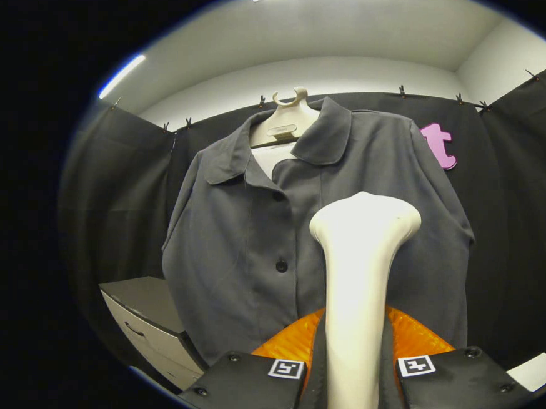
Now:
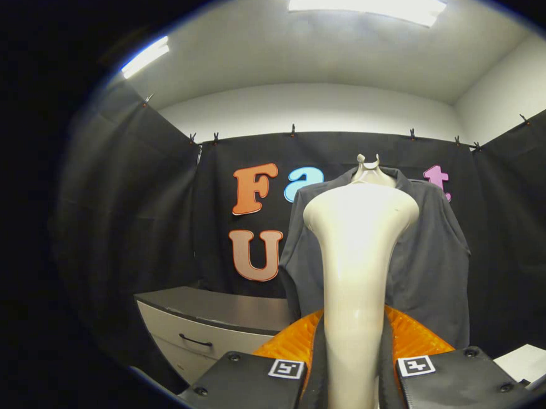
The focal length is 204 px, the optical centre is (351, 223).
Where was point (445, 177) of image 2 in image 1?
[447, 136]
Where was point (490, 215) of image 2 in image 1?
[506, 184]
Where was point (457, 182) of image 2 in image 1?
[462, 142]
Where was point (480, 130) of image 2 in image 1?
[485, 90]
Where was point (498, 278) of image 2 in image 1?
[517, 265]
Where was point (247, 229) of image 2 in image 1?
hidden
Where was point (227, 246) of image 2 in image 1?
hidden
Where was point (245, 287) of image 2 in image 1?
hidden
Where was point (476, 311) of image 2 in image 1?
[489, 306]
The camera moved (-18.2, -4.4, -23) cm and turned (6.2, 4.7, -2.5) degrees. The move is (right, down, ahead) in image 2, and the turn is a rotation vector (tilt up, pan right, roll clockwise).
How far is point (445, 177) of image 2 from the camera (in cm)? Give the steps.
In image 1: (447, 136)
Lens distortion: too large to triangulate
Estimated depth ≈ 120.2 cm
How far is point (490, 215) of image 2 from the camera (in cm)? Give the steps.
In image 1: (506, 184)
Lens distortion: too large to triangulate
Estimated depth ≈ 114.7 cm
